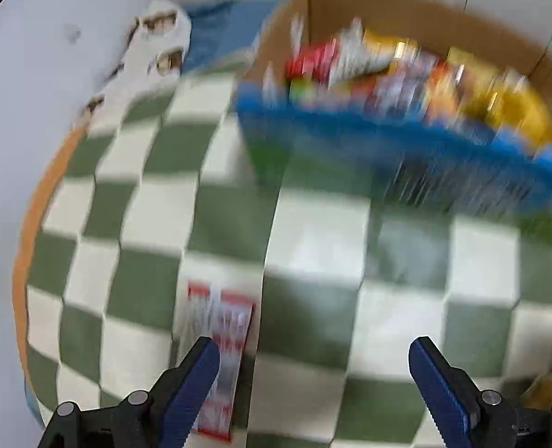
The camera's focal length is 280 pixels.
Depth-wise, the surface at <229, 292> or the surface at <334, 120>: which comes first?
Answer: surface at <334, 120>
Need to know how much deeper the surface at <92, 263> is than the surface at <544, 326>. [inches] Round it.
Answer: 4
Is it the surface at <506, 246> or the surface at <343, 135> that's farther from the camera?
Answer: surface at <506, 246>
The surface at <256, 135> — depth, in inches? Round it.
Answer: 7
Estimate the real-world distance between the surface at <229, 292> and the surface at <334, 120>. [inches] Round it.
Answer: 6
Length of the straight line joining the surface at <544, 326> and the surface at <256, 135>, in inches? Round it.
Answer: 12
